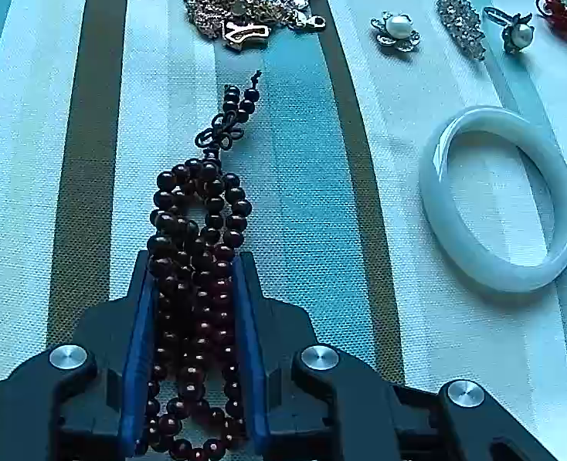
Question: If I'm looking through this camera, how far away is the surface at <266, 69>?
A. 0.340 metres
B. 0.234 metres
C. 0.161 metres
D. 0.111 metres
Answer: C

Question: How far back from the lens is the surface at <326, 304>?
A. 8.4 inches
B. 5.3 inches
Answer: B

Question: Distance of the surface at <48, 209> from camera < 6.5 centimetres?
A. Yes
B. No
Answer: B

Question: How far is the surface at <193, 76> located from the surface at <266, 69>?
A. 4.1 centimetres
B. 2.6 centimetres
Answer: B

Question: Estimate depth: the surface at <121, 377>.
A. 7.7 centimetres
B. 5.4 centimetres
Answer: A

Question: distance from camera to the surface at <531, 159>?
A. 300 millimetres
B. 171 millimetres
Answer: B

